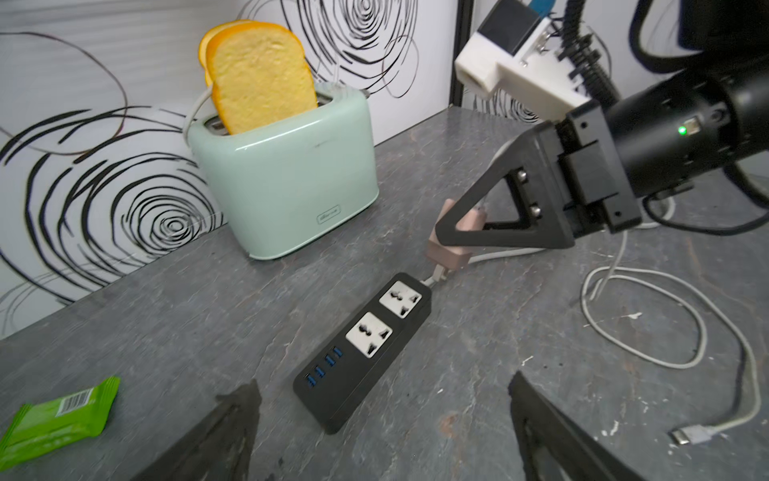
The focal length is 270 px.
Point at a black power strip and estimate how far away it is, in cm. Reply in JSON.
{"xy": [343, 371], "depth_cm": 23.7}
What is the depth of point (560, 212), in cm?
15.1
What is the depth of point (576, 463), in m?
0.063
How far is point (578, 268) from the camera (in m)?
0.335
